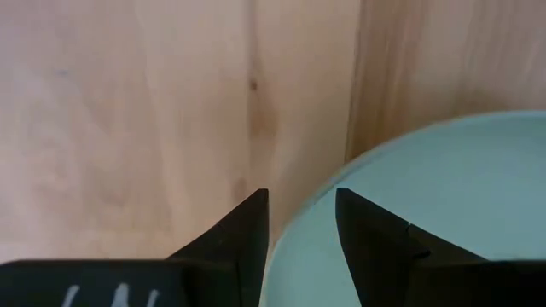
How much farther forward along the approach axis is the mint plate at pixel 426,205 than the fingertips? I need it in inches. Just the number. 1.2
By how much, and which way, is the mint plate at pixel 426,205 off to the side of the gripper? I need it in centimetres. 7.0 to the right
